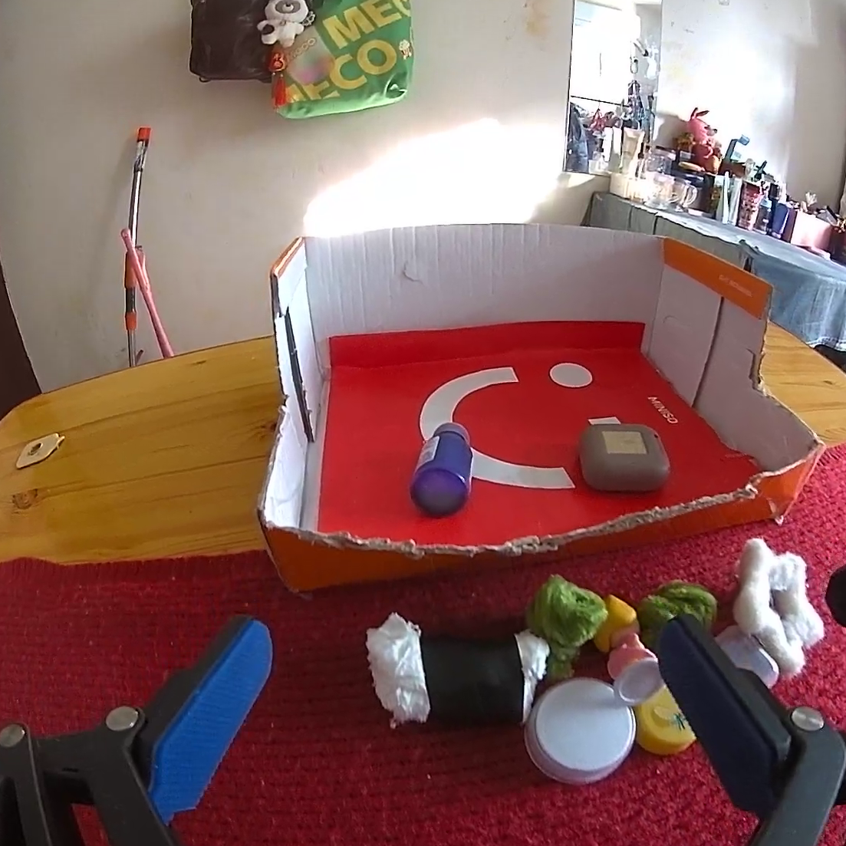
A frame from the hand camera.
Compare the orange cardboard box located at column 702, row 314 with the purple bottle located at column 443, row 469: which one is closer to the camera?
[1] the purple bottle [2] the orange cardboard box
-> [1]
